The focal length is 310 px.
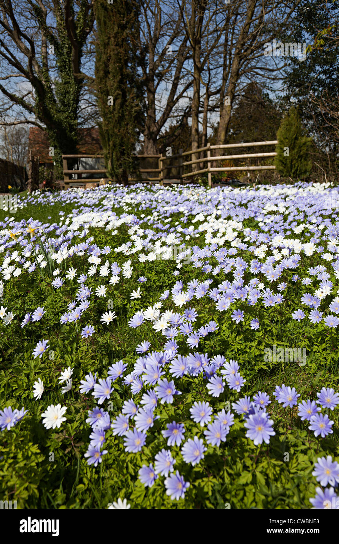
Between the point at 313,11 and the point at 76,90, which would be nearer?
the point at 313,11

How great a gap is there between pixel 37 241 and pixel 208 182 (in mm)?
8995

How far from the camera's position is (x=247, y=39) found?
1392 centimetres

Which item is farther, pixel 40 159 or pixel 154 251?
pixel 40 159

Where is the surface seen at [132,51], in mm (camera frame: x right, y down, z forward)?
(-1425, -8600, 12086)

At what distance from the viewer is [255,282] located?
8.23 feet

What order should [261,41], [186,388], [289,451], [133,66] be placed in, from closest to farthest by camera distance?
[289,451], [186,388], [133,66], [261,41]

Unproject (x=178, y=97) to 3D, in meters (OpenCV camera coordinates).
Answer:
(0.61, -12.16, 21.61)

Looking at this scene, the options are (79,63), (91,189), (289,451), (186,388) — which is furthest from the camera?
(79,63)

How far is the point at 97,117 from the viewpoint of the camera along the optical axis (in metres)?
21.3

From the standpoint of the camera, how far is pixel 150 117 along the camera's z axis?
1950 centimetres

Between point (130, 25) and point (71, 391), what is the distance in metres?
12.9

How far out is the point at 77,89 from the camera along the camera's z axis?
19203mm

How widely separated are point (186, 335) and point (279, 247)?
1818 mm

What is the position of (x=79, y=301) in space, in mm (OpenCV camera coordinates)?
(-773, 250, 2660)

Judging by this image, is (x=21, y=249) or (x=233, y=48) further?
(x=233, y=48)

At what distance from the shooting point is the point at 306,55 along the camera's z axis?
14.5m

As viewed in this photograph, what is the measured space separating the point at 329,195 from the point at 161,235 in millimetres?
3517

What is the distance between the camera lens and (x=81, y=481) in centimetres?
143

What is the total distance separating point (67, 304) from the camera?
2668 mm

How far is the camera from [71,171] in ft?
45.1

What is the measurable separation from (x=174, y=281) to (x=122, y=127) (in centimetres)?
969

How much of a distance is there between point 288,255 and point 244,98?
2105 centimetres
